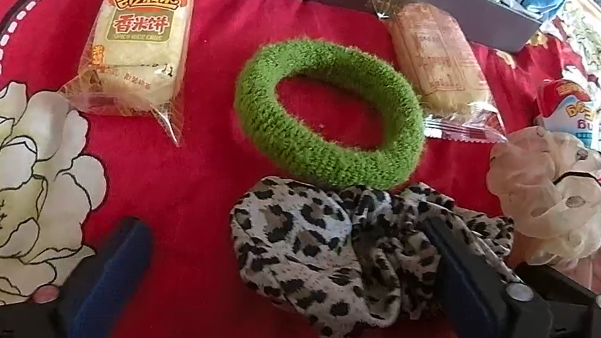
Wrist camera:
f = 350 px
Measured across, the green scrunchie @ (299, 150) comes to 7.6 cm.
